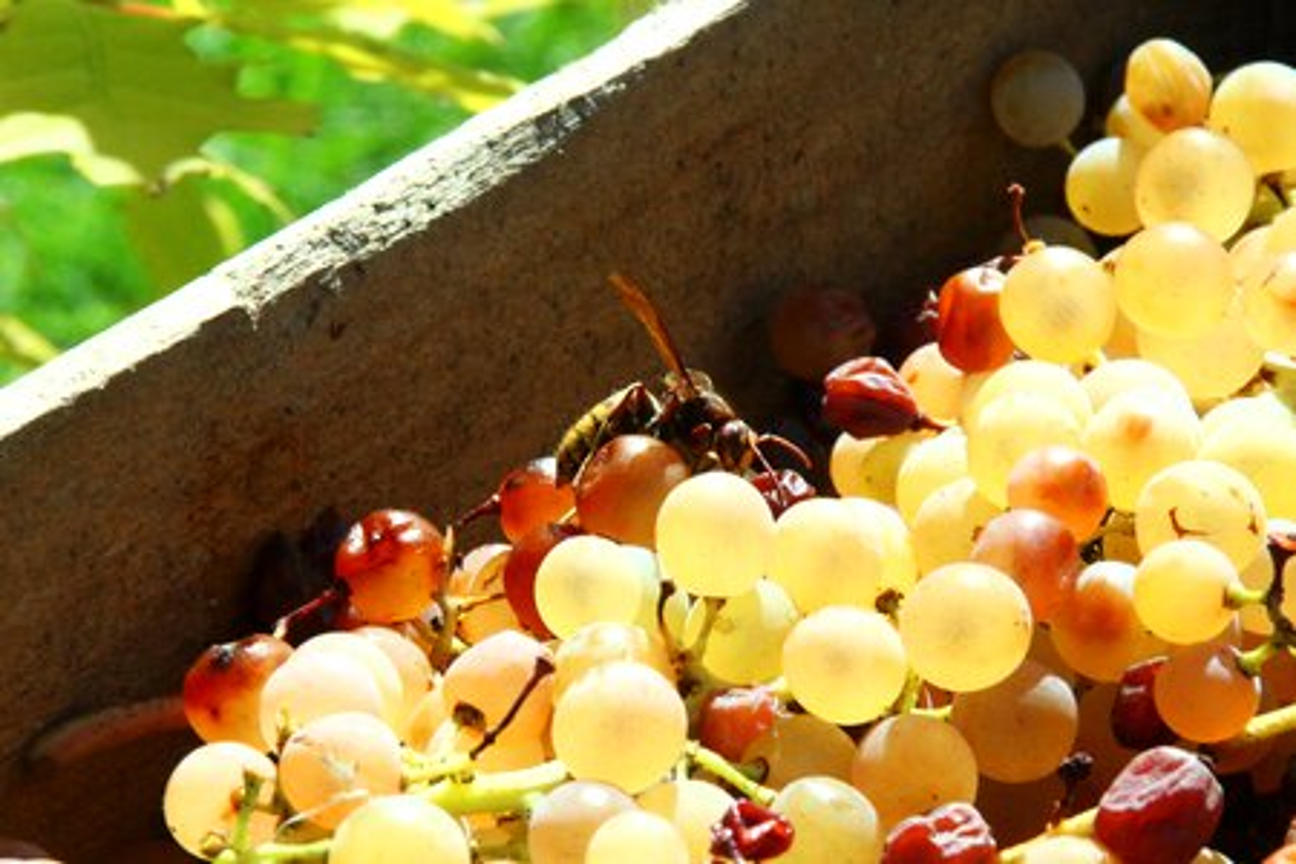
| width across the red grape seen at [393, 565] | 13 mm |
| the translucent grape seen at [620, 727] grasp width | 14 mm |
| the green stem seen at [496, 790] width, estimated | 4 mm |
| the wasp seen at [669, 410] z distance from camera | 459 mm |
